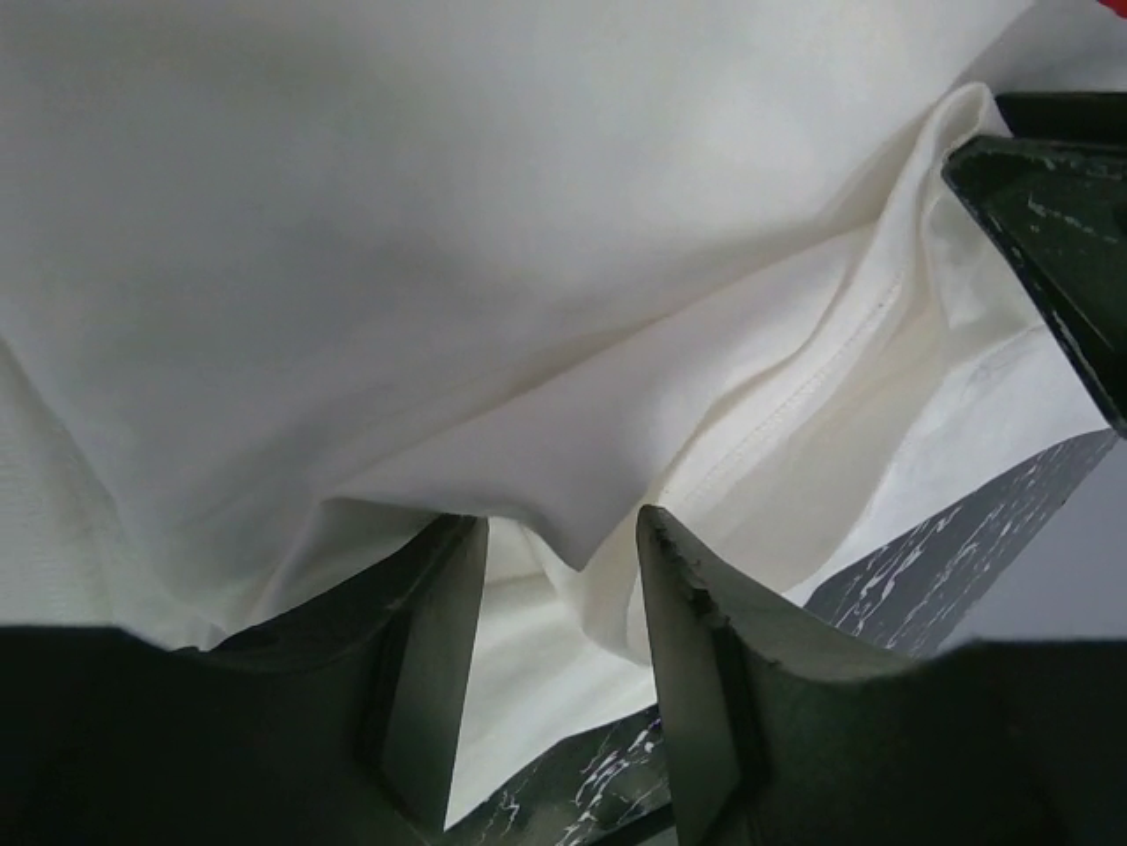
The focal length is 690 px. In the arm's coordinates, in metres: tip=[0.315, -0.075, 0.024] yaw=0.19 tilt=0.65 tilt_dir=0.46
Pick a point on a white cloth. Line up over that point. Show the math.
White cloth: at (361, 268)
Going straight down, the gripper lands at: (557, 518)
Offset right in the picture ≈ -0.030 m
Offset up in the picture ≈ 0.065 m
Picture right, in the arm's axes = (cos(yaw), sin(yaw)) = (cos(0.19), sin(0.19)) = (0.982, 0.189)
Picture up, in the arm's axes = (-sin(yaw), cos(yaw)) = (-0.189, 0.982)
Move = offset right · picture right + offset up · picture up = -0.030 · (0.982, 0.189) + 0.065 · (-0.189, 0.982) = (-0.042, 0.058) m
Target = tip + move = (0.315, -0.075) + (-0.042, 0.058) = (0.273, -0.017) m
Length of the move = √((-0.042)² + 0.058²) = 0.072 m
Already lined up (within 0.02 m)? 0.072 ≥ 0.02, so no
